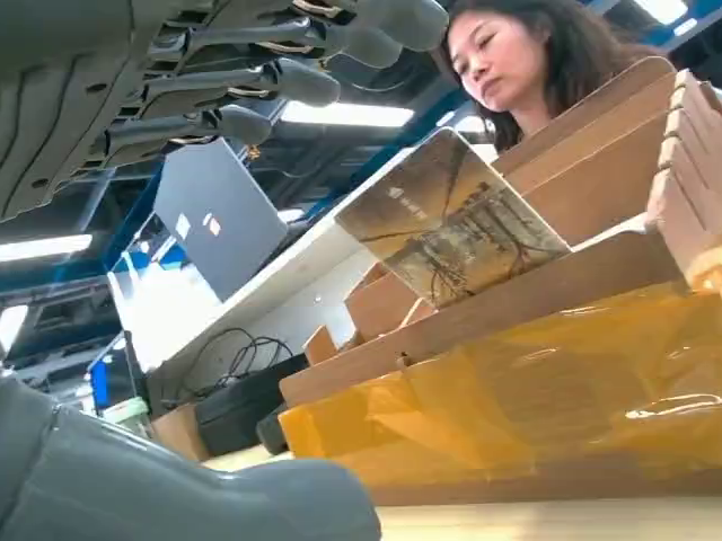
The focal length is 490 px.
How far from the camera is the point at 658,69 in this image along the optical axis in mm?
218

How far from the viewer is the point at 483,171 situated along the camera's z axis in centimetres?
12.8

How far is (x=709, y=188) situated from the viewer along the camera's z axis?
15.1cm

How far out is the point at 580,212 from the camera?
20.2 cm

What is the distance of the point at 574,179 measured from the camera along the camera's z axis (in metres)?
0.203

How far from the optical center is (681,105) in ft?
0.558
